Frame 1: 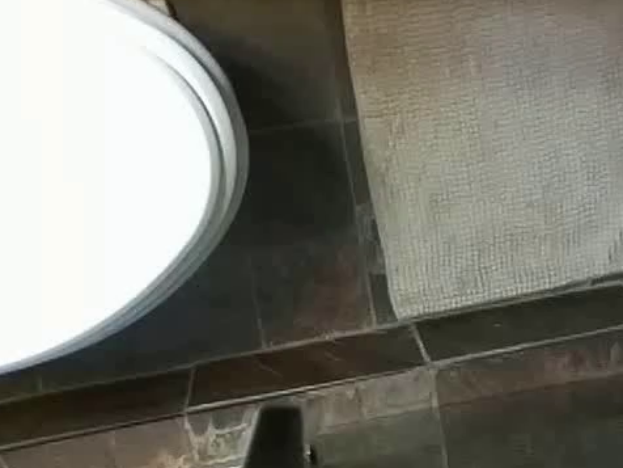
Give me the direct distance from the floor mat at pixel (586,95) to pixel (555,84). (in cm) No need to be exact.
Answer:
4 centimetres.
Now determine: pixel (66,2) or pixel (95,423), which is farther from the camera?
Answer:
Pixel (95,423).
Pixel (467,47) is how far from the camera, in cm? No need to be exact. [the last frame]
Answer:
122 centimetres.
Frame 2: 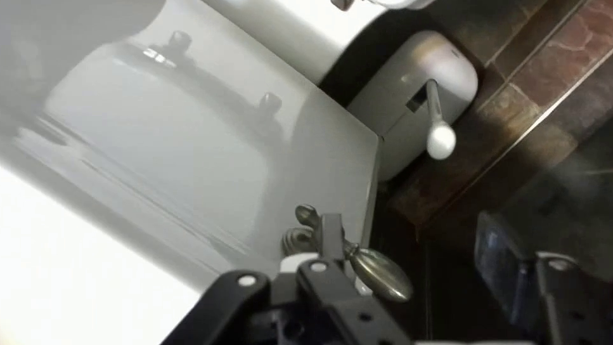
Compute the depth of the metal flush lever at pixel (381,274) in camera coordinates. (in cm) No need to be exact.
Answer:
28 centimetres.
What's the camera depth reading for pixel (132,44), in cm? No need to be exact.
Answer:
37 centimetres.
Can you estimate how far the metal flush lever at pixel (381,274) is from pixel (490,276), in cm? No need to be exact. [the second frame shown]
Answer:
13 centimetres.
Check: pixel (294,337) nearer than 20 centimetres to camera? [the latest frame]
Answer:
Yes.
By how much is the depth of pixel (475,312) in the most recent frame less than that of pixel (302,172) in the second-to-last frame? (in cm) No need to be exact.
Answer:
56 centimetres.
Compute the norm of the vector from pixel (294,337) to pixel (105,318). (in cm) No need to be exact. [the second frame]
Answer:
12 centimetres.
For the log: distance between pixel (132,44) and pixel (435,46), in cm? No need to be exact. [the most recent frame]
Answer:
54 centimetres.
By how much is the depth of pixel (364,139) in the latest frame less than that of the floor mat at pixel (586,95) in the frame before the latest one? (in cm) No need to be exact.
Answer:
73 centimetres.
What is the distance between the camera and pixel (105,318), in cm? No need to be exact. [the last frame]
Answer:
21 centimetres.
